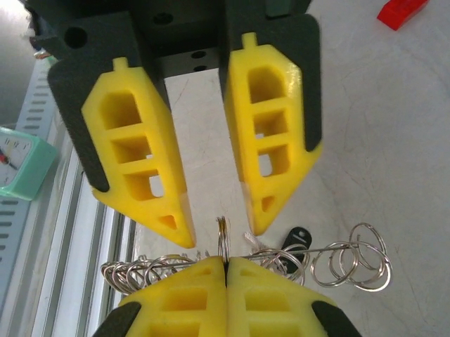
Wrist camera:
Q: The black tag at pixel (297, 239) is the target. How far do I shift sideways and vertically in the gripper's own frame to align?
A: Right: 70 mm and down: 105 mm
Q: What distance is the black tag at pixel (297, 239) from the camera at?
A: 264 mm
